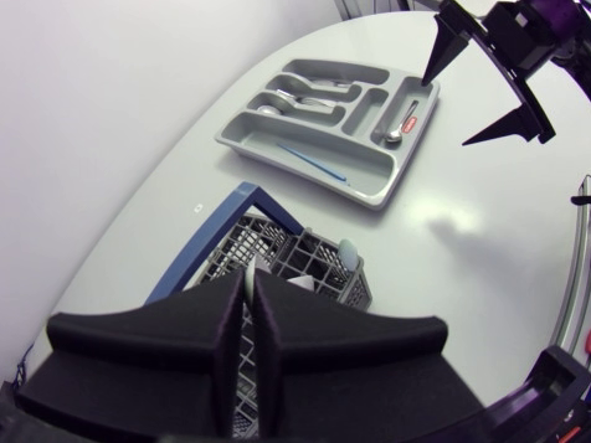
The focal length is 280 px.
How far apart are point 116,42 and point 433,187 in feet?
2.36

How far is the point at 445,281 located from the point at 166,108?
2.369 feet

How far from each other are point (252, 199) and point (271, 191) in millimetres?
281

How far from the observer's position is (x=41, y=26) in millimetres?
299

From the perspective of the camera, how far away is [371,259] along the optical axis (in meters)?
0.35

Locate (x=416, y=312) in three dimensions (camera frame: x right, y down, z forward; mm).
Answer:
(144, 106, 297)

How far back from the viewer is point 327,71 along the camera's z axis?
55.8 cm

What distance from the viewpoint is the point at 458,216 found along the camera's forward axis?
330mm

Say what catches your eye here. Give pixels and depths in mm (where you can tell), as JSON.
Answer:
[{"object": "thin pale utensil", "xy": [251, 274]}, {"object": "basket", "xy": [313, 262], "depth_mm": 249}]

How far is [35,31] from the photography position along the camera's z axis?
0.29 meters

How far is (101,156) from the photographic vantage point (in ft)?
1.82

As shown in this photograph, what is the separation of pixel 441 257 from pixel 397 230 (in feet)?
0.23

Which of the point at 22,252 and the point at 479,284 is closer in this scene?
the point at 479,284

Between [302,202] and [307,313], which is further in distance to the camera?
[302,202]

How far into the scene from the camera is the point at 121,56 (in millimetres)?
488

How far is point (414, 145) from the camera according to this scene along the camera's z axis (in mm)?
377

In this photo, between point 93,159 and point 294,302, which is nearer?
point 294,302

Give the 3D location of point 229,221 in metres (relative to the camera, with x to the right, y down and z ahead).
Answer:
(-0.045, 0.000, 0.187)
